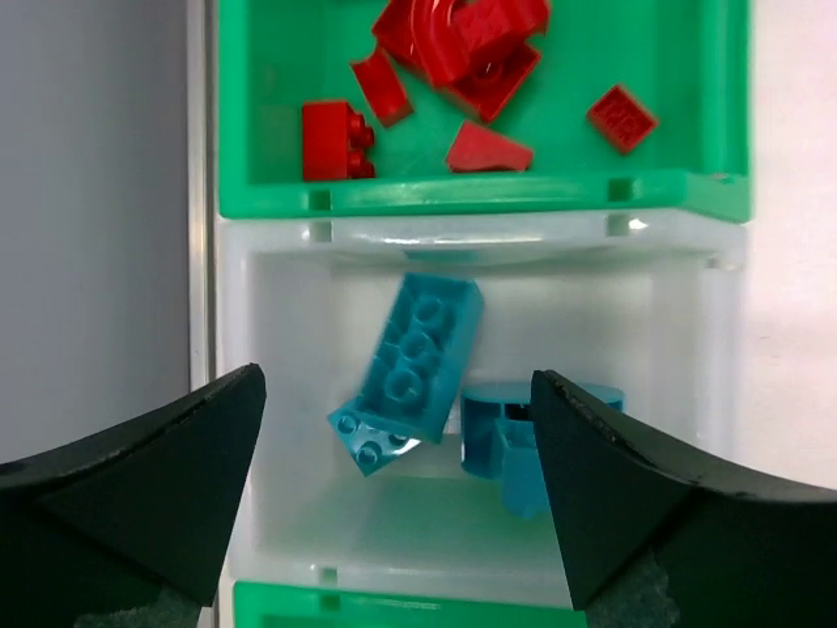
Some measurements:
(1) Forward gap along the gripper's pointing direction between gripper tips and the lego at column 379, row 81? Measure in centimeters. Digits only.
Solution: 13.8
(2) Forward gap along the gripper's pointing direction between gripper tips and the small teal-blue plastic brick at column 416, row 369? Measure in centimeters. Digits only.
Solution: 3.1
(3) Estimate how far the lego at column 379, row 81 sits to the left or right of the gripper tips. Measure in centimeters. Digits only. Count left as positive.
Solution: 1.2
